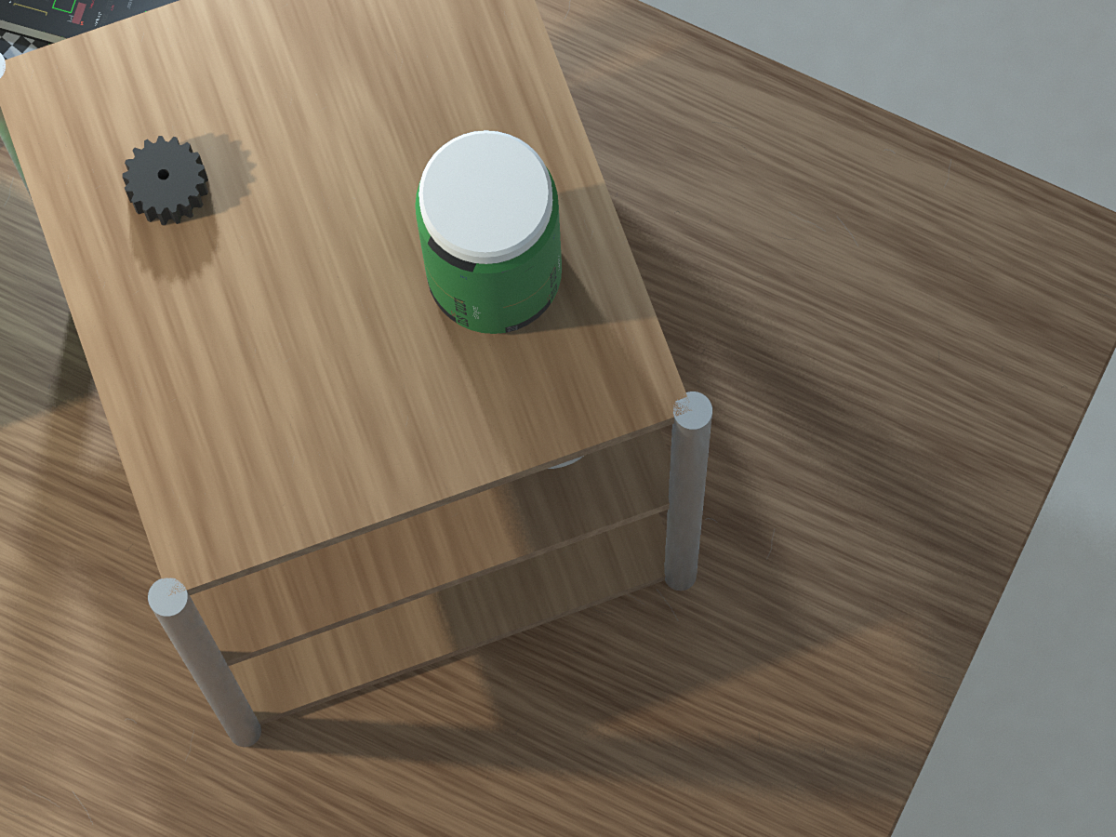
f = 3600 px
Estimate the camera's range to the gear at pixel (166, 180). -> 1.93m
Estimate the camera's range to the jar at pixel (489, 232). -> 1.80m
Estimate the camera's range to the surface at (31, 22). -> 2.38m
Estimate the camera's range to the surface at (803, 813). -> 2.26m
